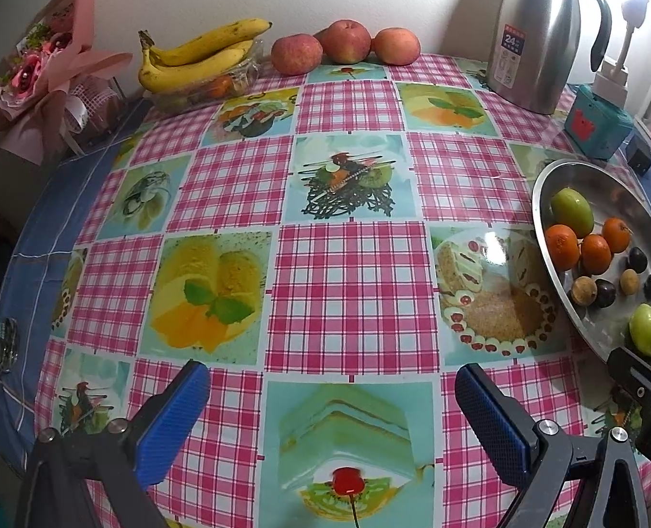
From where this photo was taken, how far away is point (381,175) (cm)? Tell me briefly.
The z-distance from the camera to point (381,175) is 27.1 cm.

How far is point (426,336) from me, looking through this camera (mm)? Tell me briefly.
The z-distance from the camera to point (426,336) is 198 mm.

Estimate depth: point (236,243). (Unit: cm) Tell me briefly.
From the viewpoint of this photo, point (236,243) is 25.3 cm away.

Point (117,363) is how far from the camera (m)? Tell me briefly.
From the lens, point (117,363) is about 0.210 m away.

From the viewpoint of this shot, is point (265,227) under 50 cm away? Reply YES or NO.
YES

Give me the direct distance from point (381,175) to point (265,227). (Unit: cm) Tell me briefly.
The distance from point (381,175) to point (265,227) is 12.0 cm.

